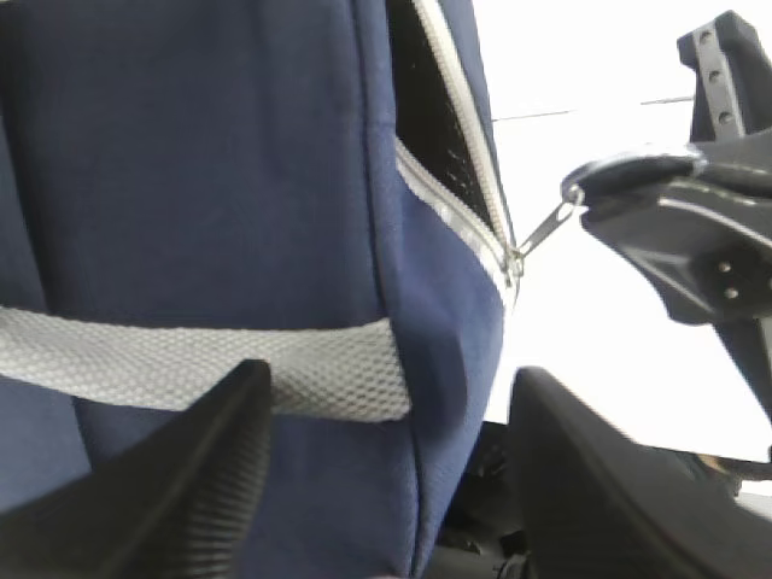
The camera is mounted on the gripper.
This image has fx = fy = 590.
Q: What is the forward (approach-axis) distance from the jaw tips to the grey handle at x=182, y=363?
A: 0.9 centimetres
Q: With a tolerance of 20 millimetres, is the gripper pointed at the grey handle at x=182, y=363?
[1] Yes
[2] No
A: [2]
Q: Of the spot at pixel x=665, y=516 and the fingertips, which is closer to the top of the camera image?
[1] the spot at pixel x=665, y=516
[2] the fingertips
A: [2]
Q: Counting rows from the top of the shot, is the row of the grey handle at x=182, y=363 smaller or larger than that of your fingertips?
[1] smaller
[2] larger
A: [1]
